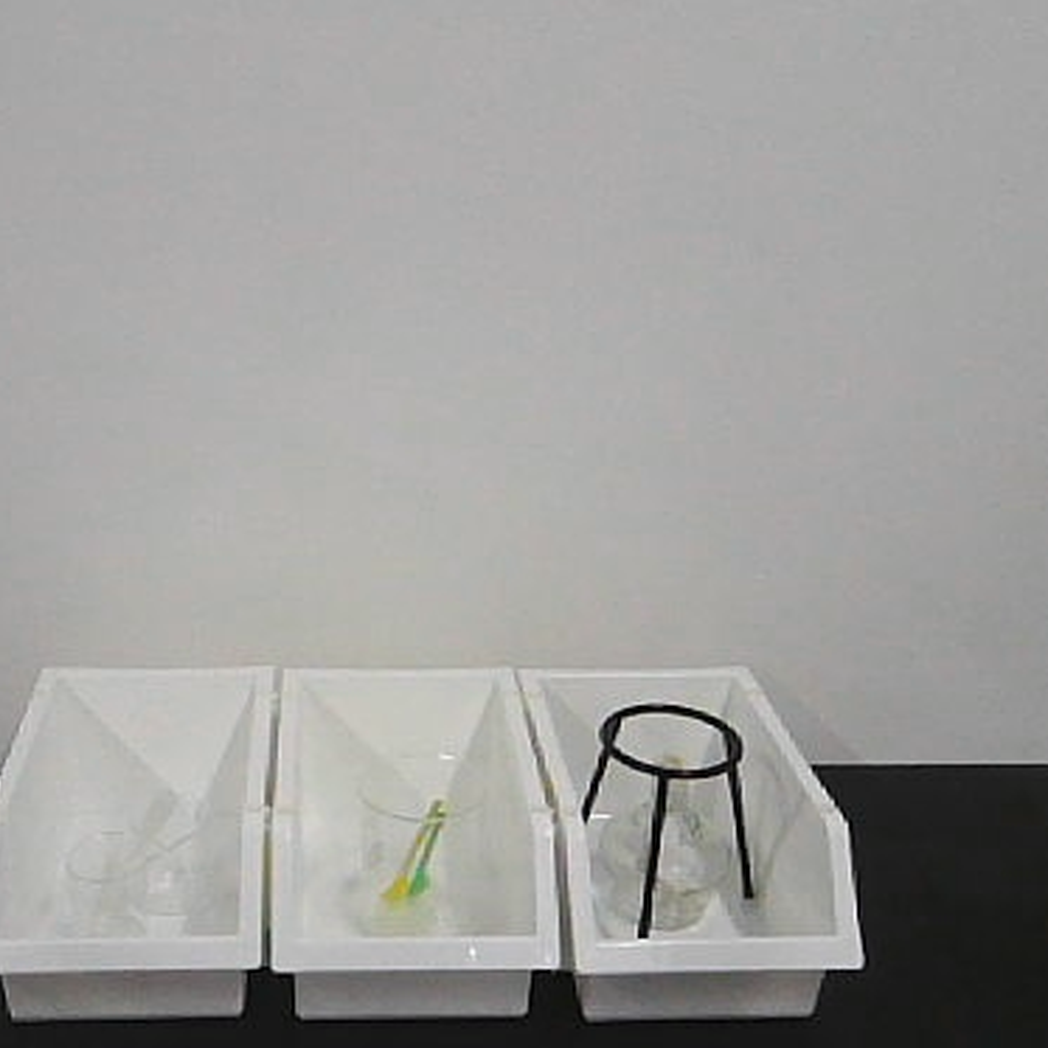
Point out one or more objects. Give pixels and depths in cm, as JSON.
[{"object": "glass flask in right bin", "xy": [692, 886], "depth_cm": 85.8}, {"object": "black wire tripod stand", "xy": [642, 709], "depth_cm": 91.4}, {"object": "beaker in middle bin", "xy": [405, 821], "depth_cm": 93.6}, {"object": "glassware in left bin", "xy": [116, 880], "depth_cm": 87.5}]
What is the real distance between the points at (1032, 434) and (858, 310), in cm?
15.3
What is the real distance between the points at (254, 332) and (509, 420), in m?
0.18
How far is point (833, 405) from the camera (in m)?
0.92
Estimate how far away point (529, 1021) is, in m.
0.77
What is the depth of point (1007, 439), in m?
0.93
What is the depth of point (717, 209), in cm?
86.3
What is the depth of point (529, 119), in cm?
83.7
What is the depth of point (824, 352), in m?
0.90
